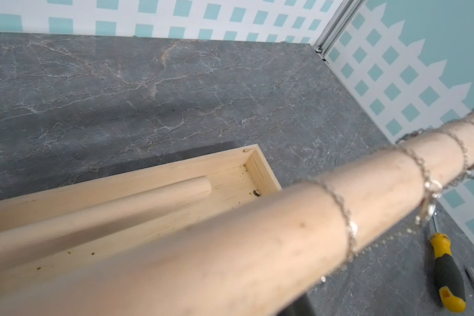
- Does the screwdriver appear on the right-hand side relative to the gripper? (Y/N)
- Y
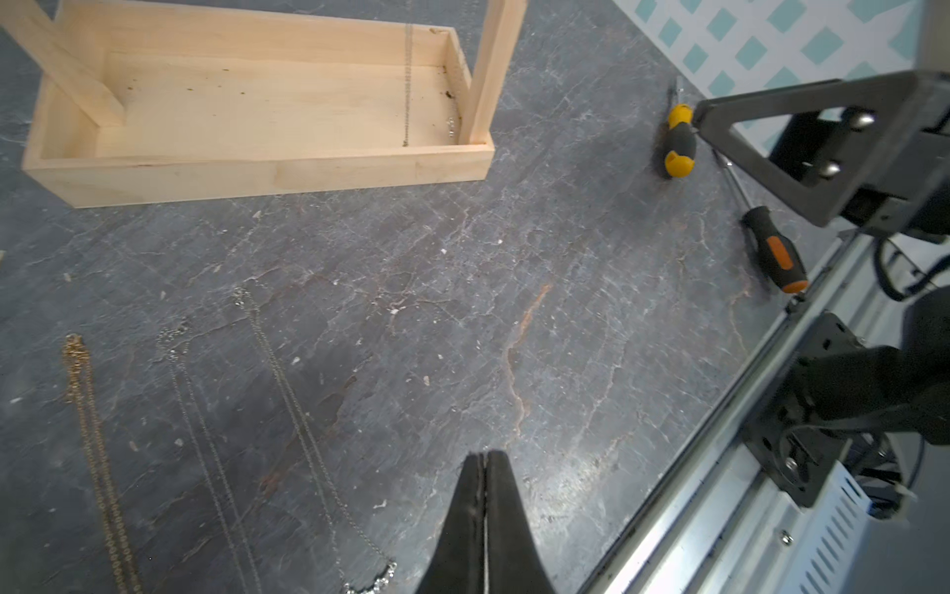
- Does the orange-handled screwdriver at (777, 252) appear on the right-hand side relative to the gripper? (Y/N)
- Y
